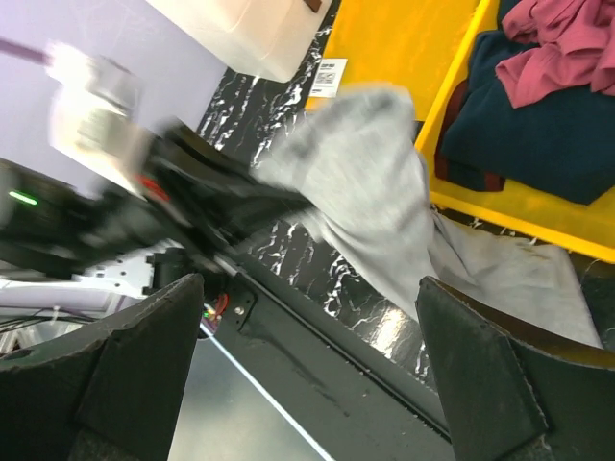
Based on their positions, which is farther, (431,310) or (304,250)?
(304,250)

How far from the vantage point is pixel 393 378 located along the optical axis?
19.30 inches

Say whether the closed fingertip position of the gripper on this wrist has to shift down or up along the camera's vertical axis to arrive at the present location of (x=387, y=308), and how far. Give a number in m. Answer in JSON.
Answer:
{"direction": "down", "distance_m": 0.081}

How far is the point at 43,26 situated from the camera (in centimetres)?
60.2

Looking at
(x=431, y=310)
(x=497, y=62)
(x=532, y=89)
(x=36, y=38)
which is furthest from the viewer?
(x=36, y=38)

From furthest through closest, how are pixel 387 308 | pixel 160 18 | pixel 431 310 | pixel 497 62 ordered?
1. pixel 160 18
2. pixel 387 308
3. pixel 497 62
4. pixel 431 310

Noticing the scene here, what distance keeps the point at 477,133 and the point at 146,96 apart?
644 mm

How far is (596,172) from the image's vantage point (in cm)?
35.5

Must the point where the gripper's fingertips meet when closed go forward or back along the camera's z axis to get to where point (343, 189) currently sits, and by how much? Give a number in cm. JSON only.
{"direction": "forward", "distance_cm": 12.7}

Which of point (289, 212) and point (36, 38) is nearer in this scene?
point (289, 212)

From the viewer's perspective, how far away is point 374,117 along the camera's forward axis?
0.27m

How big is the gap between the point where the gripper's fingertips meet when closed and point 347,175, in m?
0.14

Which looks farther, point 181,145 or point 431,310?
point 181,145

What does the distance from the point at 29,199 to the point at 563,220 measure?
49.3cm

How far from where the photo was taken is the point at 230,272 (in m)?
0.68

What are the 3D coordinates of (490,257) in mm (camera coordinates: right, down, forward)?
(209, 27, 436)

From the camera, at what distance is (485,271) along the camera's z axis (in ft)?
1.43

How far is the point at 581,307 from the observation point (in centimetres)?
39.0

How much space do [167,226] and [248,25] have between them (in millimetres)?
462

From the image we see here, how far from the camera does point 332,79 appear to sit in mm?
630

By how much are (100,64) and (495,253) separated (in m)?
0.42

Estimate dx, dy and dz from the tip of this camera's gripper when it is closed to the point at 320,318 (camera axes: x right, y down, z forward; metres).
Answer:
(0.016, 0.106, 0.417)

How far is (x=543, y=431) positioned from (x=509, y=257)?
410mm

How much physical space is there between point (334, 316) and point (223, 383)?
24.4cm

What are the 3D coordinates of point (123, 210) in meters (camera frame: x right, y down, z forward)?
(-0.139, -0.018, 0.277)

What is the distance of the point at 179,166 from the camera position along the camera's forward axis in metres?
0.25

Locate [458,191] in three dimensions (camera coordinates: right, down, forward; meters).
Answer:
(0.190, -0.055, 0.483)
